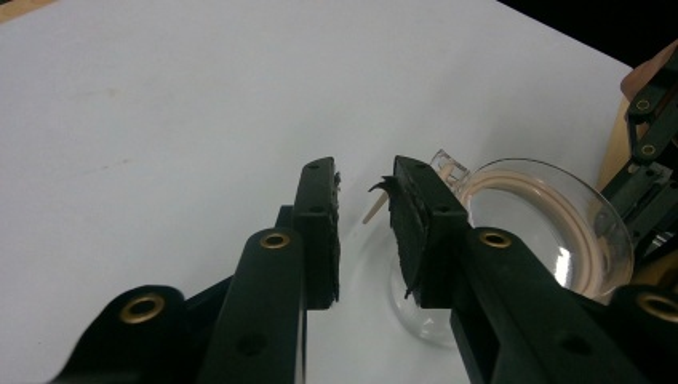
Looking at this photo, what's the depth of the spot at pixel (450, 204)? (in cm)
Somewhere near 8.4 centimetres.
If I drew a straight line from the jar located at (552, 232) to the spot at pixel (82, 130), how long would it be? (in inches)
Close to 12.4 inches.
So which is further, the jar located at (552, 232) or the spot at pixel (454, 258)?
The jar located at (552, 232), I'd say.
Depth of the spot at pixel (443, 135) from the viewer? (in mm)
Looks like 322 millimetres.
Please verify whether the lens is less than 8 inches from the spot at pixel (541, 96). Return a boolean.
false
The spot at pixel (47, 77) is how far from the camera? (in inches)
Close to 10.7 inches.
